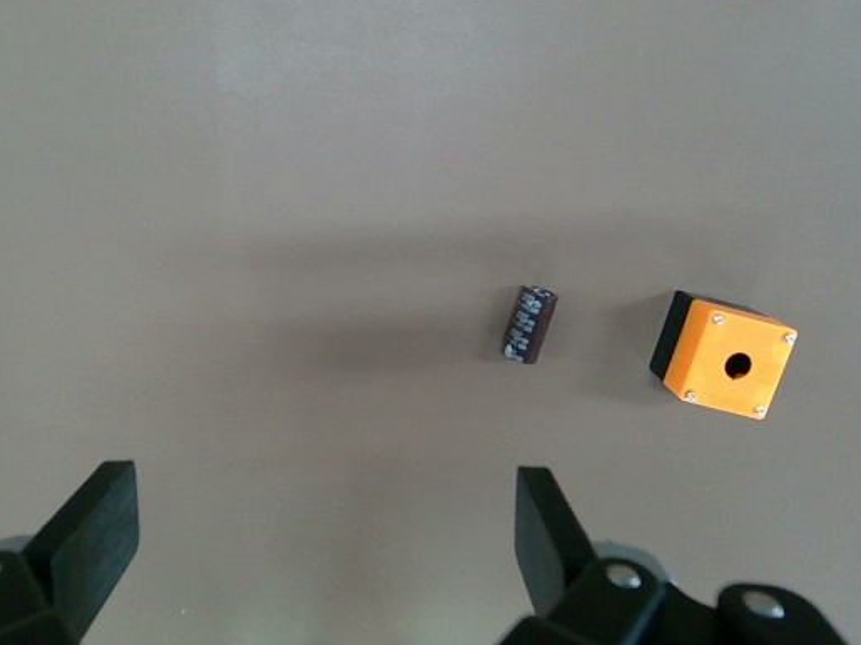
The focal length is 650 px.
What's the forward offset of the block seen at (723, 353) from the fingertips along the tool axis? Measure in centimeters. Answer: 33 cm
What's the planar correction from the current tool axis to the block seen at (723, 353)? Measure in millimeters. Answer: right 288 mm; down 64 mm
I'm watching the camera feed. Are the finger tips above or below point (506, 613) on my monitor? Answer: above
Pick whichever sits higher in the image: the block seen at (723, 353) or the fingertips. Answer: the block seen at (723, 353)
